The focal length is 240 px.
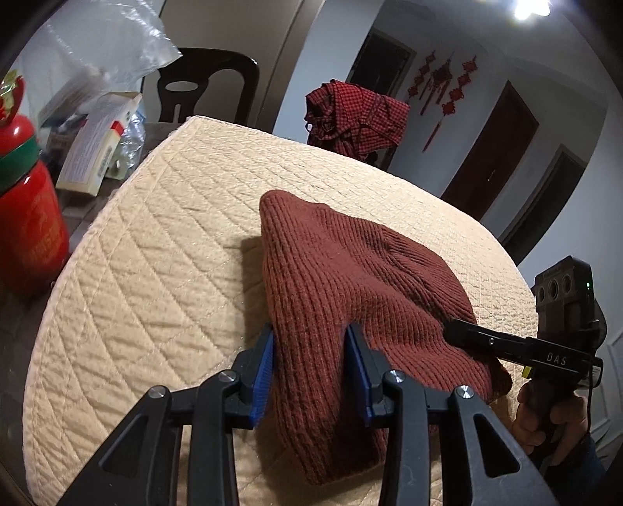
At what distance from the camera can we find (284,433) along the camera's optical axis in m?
0.09

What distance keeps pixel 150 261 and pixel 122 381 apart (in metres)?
0.08

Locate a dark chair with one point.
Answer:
(206, 90)

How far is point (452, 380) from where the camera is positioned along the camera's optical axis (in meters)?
0.12

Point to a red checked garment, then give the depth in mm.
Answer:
(354, 117), 807 mm

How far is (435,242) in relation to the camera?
0.32 meters

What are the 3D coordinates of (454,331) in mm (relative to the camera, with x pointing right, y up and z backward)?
(104, -45, -142)

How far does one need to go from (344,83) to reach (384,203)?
29.78 inches

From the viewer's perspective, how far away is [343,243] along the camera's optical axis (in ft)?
0.58

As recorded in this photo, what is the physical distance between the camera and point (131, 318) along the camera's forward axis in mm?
107

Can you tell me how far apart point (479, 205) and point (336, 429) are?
10.529 feet

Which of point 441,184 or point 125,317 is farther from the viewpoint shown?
point 441,184

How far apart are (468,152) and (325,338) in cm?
259.6

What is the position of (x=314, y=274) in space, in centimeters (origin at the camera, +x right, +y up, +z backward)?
(0.4, -0.4, -13.0)

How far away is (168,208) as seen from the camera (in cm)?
17.7

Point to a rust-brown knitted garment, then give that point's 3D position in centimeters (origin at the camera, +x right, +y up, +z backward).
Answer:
(351, 280), at (2.6, -0.8, -13.8)

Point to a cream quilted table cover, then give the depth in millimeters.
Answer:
(156,280), 129 millimeters

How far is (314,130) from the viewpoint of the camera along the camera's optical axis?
84.6 cm

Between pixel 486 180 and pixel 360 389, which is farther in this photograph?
pixel 486 180

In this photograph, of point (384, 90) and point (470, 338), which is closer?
point (470, 338)

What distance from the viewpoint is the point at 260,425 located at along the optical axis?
0.10m
